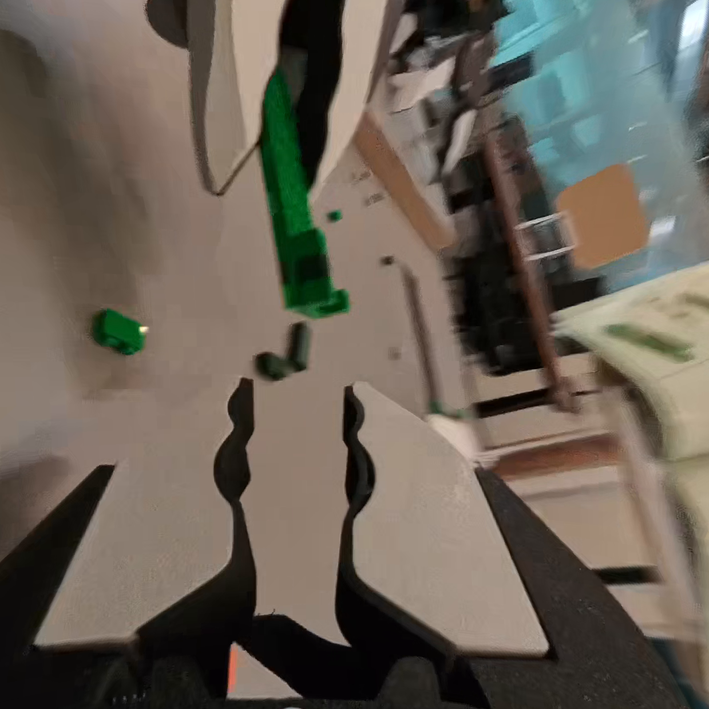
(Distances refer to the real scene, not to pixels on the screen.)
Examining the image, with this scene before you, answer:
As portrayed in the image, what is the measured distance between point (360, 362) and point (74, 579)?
31.0cm

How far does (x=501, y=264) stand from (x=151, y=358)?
1.887 meters

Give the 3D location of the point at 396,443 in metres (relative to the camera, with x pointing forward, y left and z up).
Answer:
(0.100, -0.008, -0.020)

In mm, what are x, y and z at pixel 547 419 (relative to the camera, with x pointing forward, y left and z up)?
(3693, -1436, -541)

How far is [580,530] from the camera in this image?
3458mm

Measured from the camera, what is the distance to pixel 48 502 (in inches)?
4.79

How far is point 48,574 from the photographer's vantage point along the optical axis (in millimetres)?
61

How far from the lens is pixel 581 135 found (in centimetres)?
445.3

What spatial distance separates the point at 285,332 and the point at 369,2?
0.152 metres

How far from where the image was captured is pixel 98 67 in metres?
0.205

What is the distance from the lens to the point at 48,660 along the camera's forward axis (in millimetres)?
50

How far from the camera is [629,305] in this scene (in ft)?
1.519

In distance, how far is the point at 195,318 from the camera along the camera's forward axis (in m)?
0.209

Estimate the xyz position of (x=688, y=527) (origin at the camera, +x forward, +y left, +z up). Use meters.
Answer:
(0.388, -0.262, -0.143)

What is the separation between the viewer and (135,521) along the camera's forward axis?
73mm
